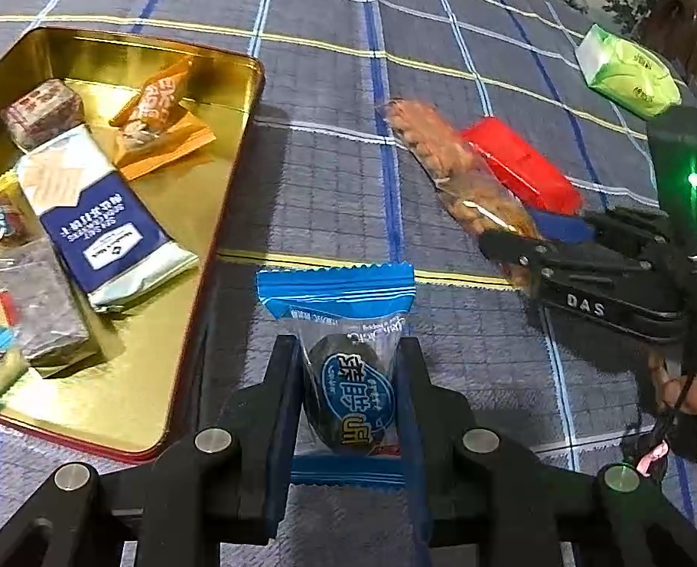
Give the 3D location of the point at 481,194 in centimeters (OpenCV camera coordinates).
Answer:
(8.9, -5.8, 30.0)

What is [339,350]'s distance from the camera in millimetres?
120

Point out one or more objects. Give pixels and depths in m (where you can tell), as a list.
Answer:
- checked tablecloth (30, 474): 0.169 m
- small blue-wrapped sweet (345, 362): 0.119 m
- gold tin (230, 163)
- green pack (628, 71): 0.438 m

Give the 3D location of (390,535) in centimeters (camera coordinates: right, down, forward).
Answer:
(2.0, 12.1, 20.1)

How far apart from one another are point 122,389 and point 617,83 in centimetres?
56.3

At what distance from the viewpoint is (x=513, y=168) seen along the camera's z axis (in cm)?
33.0

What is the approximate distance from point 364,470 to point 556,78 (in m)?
0.49

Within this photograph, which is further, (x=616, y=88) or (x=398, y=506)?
(x=616, y=88)

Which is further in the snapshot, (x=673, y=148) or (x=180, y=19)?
(x=180, y=19)

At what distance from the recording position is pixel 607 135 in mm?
428

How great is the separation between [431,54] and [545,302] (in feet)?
0.94

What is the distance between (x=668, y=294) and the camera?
0.633ft

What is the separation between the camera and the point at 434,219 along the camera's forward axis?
30.3 cm

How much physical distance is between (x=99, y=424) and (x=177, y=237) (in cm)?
10.9

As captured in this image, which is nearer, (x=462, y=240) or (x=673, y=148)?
(x=673, y=148)

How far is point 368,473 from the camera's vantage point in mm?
118

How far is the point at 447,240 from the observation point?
29.7 cm

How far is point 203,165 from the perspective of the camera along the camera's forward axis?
273 mm
